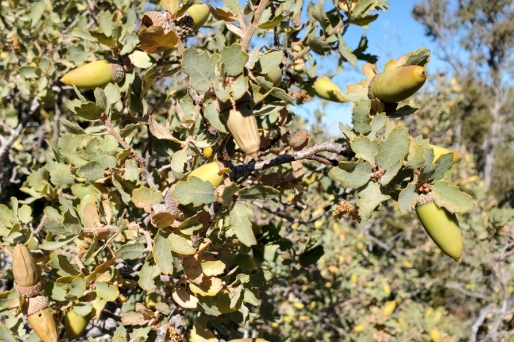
<question>distance the brown acorn at [25, 272] and the branch at [288, 159]</question>
<answer>about 10.0 centimeters</answer>
<question>Checking: how far is the brown acorn at [25, 272] from my camera right now?</question>
<answer>about 22.1 centimeters</answer>
<question>The branch at [288, 159] is how far from the camera?</question>
<answer>about 20.7 centimeters</answer>
<question>How much is the distance from pixel [174, 24] to pixel [233, 292]?</question>
<answer>about 9.5 centimeters</answer>
